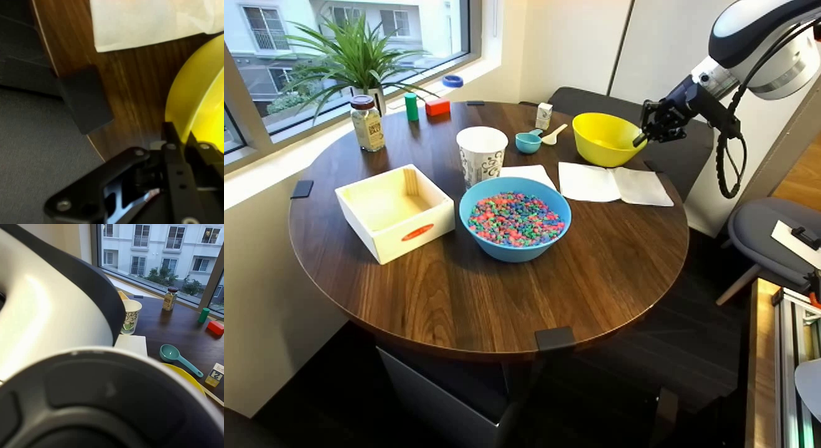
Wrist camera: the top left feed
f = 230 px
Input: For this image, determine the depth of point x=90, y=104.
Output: 17.0 centimeters.
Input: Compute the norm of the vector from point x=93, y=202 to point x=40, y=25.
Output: 10.5 centimeters.
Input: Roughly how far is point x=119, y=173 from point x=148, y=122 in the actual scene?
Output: 10.6 centimeters.
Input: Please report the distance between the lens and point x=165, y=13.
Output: 16.4 centimeters.
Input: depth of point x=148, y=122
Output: 20.3 centimeters.
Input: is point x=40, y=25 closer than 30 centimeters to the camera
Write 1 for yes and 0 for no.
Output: 1
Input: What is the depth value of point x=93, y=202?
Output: 8.7 centimeters.
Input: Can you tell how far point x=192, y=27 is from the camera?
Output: 17.5 centimeters.
